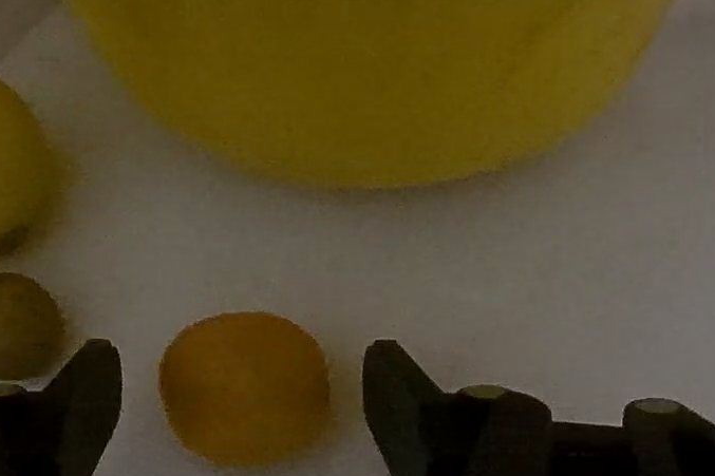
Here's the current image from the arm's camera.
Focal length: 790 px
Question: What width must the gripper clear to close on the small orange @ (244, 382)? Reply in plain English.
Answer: Something like 0.034 meters.

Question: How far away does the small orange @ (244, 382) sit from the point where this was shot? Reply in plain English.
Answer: I'd say 0.152 meters.

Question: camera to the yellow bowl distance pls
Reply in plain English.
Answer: Maybe 0.144 meters.

